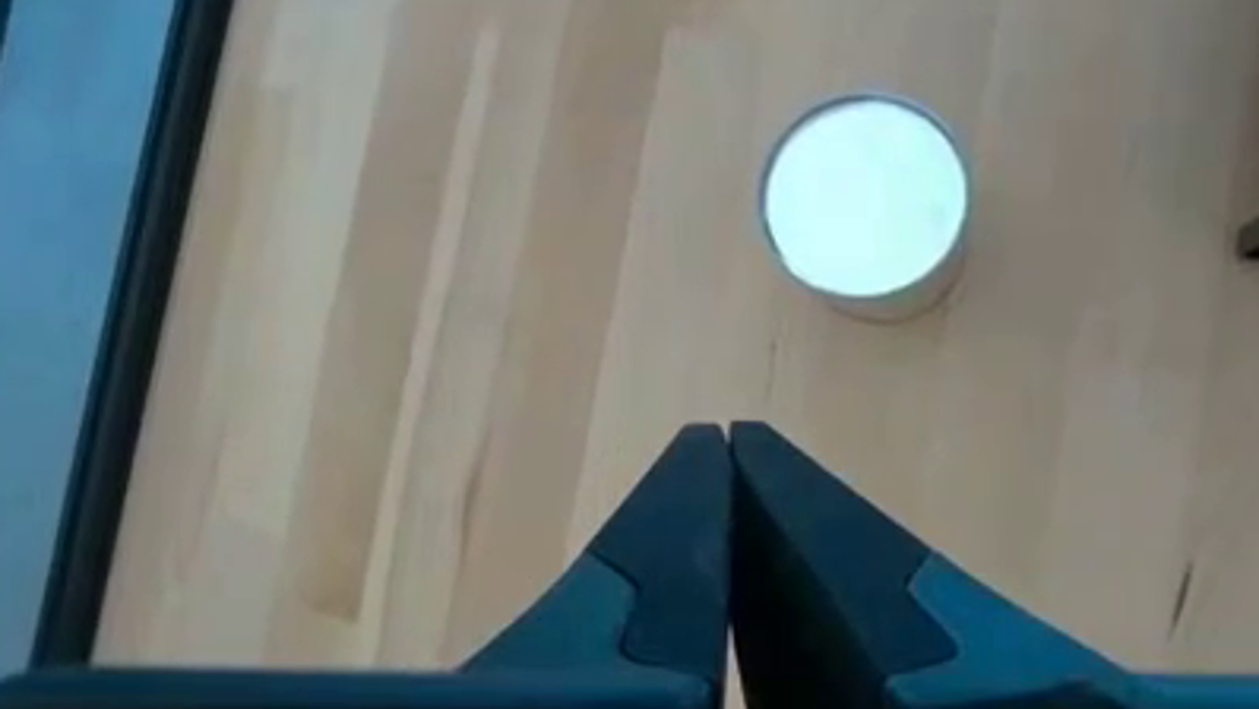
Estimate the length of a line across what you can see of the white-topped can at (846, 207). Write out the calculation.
Physical size ≈ 6.6 cm
Edges: (760, 207), (969, 207)
Size in pixels = 969 - 760 = 209 px
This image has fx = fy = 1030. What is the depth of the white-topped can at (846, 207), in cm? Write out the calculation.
Depth = focal length · physical size / size in pixels = 1030 · 6.6 / 209 = 32.5 cm
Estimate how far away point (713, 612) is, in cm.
6.6
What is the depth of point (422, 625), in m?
0.462
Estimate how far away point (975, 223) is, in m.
0.410
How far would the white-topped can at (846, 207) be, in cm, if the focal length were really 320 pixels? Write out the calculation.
Depth = focal length · physical size / size in pixels = 320 · 6.6 / 209 = 10.1 cm
